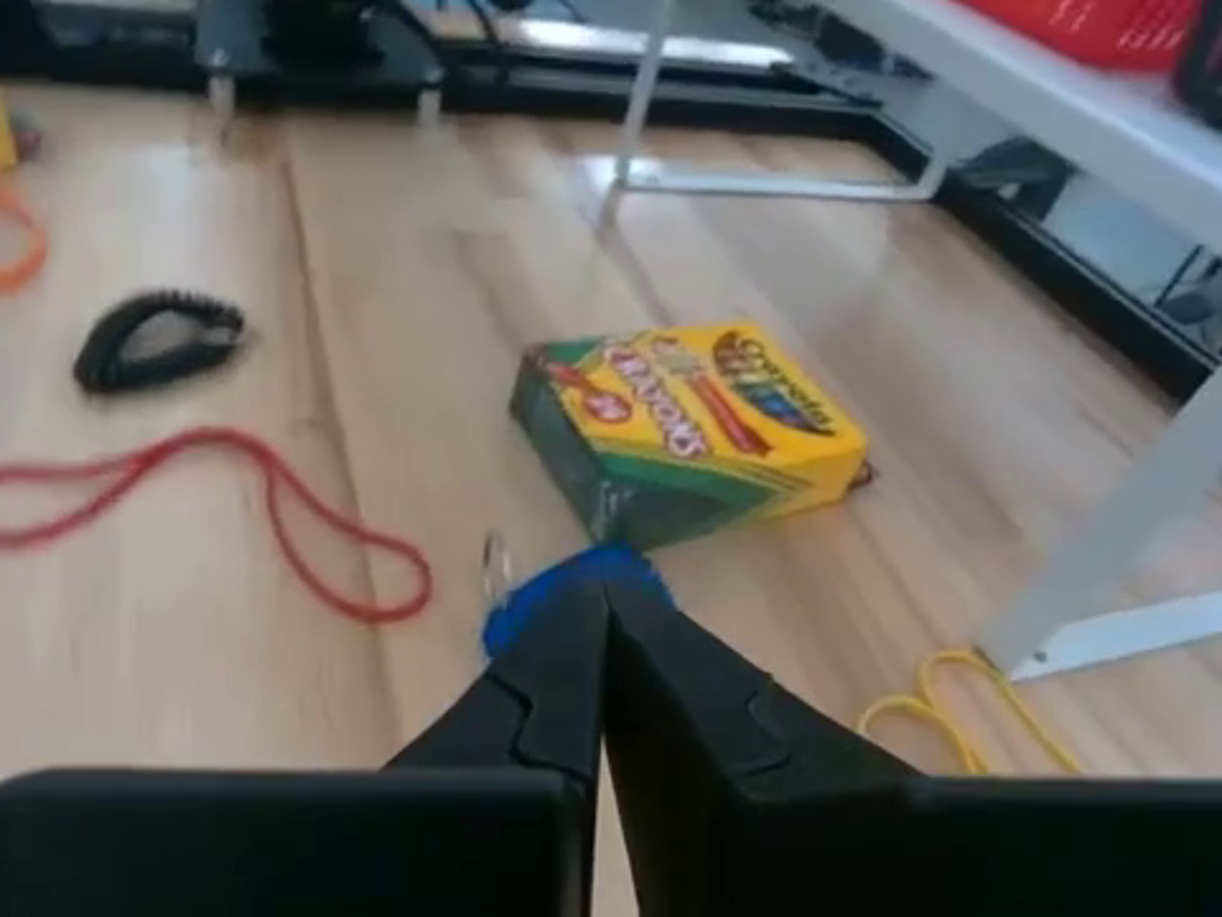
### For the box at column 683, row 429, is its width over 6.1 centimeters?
yes

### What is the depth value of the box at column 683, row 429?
25.6 centimeters

